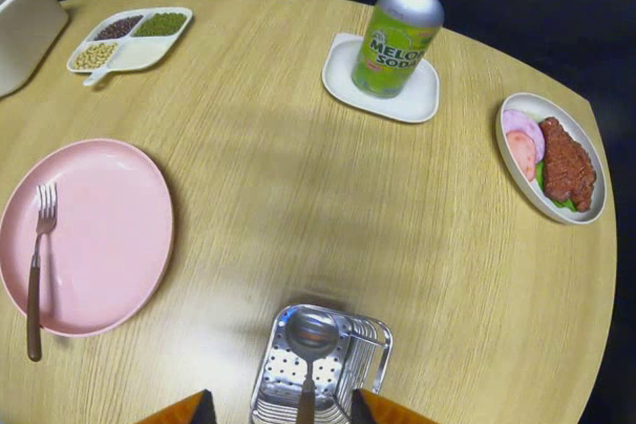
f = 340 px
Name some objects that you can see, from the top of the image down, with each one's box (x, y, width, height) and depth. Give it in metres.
1. white divided plate: [66, 6, 127, 67]; 0.318 m
2. white divided plate: [322, 33, 117, 91]; 0.329 m
3. white divided plate: [494, 92, 115, 133]; 0.320 m
4. fork with brown handle: [26, 183, 31, 178]; 0.290 m

